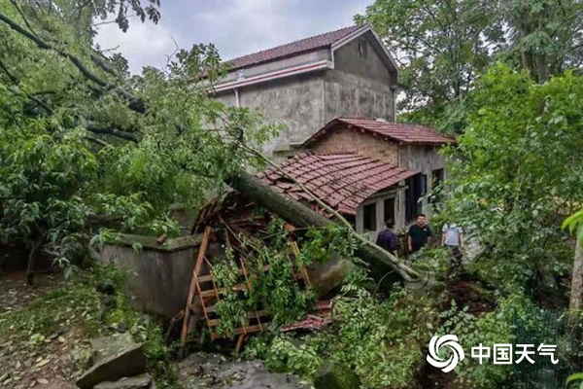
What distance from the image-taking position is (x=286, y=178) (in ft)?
27.4

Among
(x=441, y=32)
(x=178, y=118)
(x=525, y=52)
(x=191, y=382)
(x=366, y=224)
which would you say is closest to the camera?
(x=191, y=382)

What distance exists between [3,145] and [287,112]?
998 centimetres

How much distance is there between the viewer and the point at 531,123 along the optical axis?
5895 mm

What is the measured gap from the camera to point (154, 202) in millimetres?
6477

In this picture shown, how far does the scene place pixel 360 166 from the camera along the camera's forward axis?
1109 cm

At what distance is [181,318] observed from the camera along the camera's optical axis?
22.8 ft

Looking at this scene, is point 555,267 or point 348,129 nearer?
point 555,267

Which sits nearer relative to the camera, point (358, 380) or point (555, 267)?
point (358, 380)

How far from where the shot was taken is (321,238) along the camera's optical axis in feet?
21.2

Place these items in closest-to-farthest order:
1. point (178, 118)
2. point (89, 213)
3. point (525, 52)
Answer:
point (89, 213), point (178, 118), point (525, 52)

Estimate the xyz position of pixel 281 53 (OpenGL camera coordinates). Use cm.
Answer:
(-34, 475, -1352)

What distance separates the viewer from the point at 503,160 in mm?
6215

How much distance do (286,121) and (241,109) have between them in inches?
255

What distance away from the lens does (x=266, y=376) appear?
16.6 ft

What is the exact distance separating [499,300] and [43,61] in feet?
24.4

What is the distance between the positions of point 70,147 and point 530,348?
5508 millimetres

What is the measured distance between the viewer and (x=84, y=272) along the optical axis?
18.5ft

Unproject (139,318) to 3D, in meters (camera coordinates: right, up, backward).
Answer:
(-1.81, -1.47, -4.79)

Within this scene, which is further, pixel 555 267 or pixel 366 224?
pixel 366 224

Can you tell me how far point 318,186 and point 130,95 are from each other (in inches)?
157

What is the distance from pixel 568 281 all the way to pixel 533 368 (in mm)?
2591

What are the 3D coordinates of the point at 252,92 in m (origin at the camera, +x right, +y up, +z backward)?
(-1.36, 3.52, -13.95)
